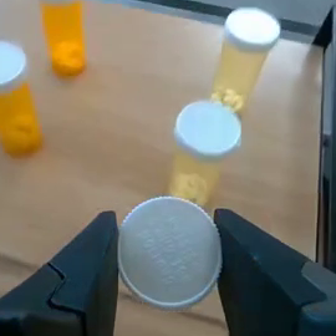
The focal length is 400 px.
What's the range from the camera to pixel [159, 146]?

About 23.2cm.

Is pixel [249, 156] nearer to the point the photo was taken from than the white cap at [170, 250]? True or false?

False.

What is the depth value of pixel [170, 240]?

About 9.7cm.

